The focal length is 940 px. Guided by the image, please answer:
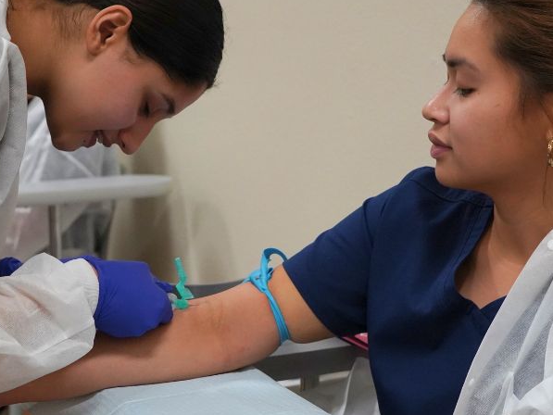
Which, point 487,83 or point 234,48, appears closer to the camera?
point 487,83

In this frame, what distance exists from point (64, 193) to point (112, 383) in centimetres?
147

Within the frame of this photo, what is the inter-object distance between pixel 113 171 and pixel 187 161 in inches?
12.8

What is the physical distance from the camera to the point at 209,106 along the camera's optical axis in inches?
115

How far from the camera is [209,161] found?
2.95 m

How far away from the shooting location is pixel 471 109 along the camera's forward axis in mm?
1188

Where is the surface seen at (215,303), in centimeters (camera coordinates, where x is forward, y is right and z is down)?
(141, -9, 14)

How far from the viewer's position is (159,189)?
291 cm

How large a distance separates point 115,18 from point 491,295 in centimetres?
62

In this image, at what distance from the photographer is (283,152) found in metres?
2.49

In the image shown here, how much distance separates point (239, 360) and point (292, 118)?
1176mm

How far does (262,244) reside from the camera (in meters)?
2.62

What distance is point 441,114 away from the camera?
48.4 inches

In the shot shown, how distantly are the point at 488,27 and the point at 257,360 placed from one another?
0.58 meters

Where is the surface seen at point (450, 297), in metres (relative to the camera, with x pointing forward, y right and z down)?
(1.27, 0.23, 0.12)

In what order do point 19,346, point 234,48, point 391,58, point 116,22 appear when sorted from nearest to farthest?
point 19,346, point 116,22, point 391,58, point 234,48

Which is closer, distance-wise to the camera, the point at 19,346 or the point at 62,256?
the point at 19,346

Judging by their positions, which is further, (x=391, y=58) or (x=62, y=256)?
(x=62, y=256)

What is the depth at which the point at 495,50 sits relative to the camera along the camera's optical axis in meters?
1.18

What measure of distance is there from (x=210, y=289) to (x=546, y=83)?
2.65ft

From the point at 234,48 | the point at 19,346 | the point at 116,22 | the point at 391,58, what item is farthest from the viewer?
the point at 234,48

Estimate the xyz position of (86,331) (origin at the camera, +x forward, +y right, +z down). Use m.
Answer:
(1.16, -0.23, 0.15)

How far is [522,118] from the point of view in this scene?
1.17 meters
